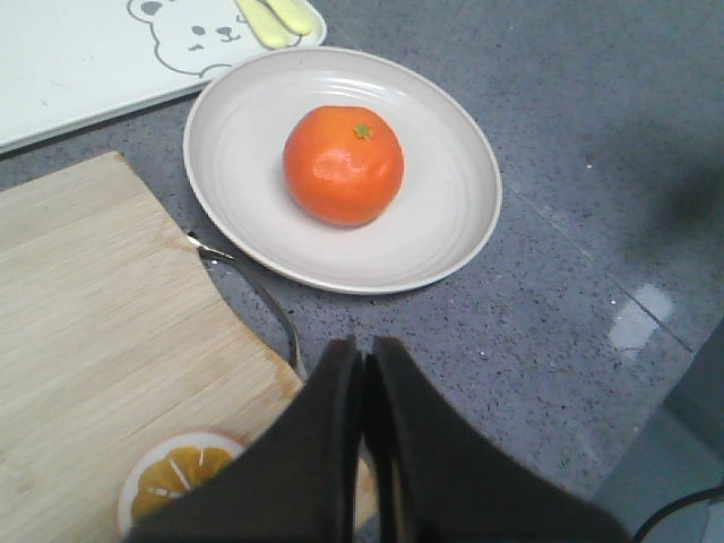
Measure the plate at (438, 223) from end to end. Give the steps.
Real span ~ 19.5 cm
Endpoints: (187, 119), (495, 222)
Span in pixels = sqrt((495 - 187)**2 + (222 - 119)**2) = 325 px
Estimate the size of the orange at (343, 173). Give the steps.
Real span ~ 6.8 cm
Endpoints: (343, 106), (343, 225)
Span in pixels = 225 - 106 = 119 px
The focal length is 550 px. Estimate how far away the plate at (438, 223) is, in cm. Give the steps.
Distance from the camera = focal length * real span / span in pixels = 550 * 19.5 / 325 = 33.0 cm
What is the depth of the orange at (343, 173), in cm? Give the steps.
Distance from the camera = focal length * real span / span in pixels = 550 * 6.8 / 119 = 31.4 cm
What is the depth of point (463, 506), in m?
0.062
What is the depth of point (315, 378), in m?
0.102
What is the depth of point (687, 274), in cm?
38.6
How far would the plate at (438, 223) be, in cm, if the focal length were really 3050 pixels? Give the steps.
Distance from the camera = focal length * real span / span in pixels = 3050 * 19.5 / 325 = 183.0 cm
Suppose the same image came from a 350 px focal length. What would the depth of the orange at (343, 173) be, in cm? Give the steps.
Distance from the camera = focal length * real span / span in pixels = 350 * 6.8 / 119 = 20.0 cm
